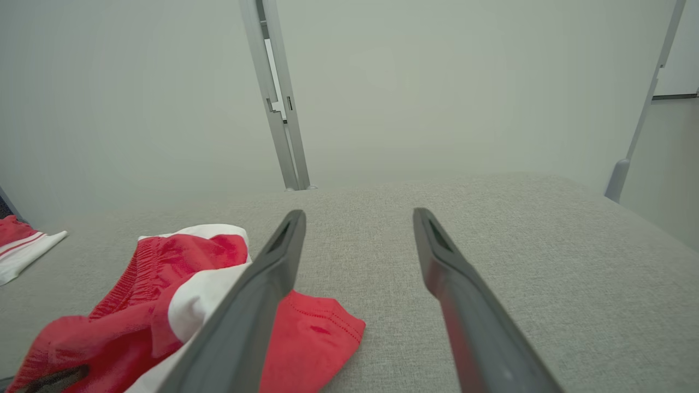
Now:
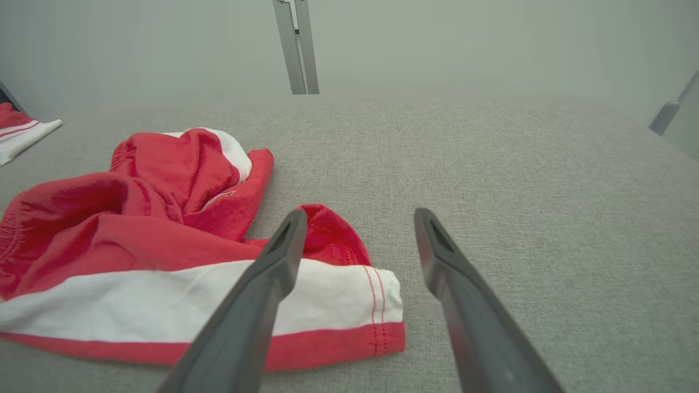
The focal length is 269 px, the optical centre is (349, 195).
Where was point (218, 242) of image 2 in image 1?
hidden
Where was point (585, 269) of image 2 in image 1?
[573, 349]
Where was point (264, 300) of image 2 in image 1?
on the gripper
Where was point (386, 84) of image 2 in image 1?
[369, 170]
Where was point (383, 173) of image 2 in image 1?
[380, 269]
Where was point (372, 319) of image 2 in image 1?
out of view
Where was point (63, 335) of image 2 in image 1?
out of view
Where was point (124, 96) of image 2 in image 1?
[123, 196]
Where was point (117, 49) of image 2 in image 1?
[120, 156]
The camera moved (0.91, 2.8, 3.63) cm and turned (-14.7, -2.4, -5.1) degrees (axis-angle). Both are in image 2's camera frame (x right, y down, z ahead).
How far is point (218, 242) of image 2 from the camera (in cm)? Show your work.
In image 1: hidden, so can't triangulate
Depth by eye ≈ 14.5 cm
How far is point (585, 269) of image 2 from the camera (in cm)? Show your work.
In image 1: (573, 349)
Lens distortion: too large to triangulate
Depth by eye ≈ 17.5 cm
